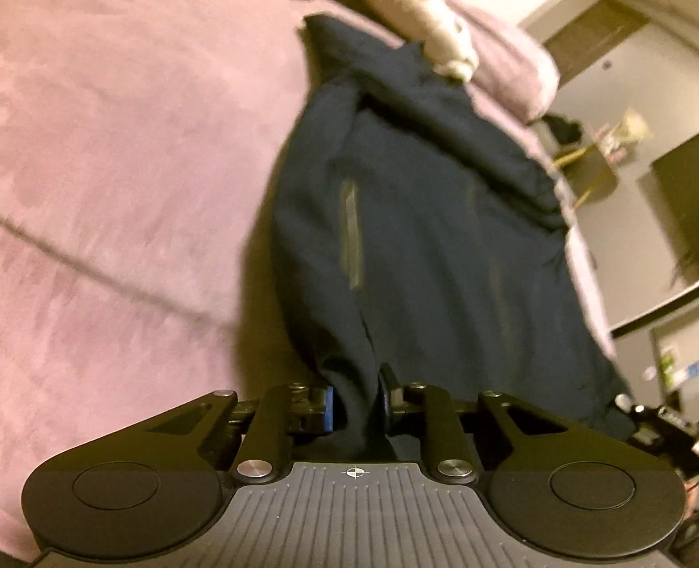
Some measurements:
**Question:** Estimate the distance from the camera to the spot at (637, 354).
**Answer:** 117.5 cm.

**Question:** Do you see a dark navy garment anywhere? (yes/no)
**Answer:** Yes.

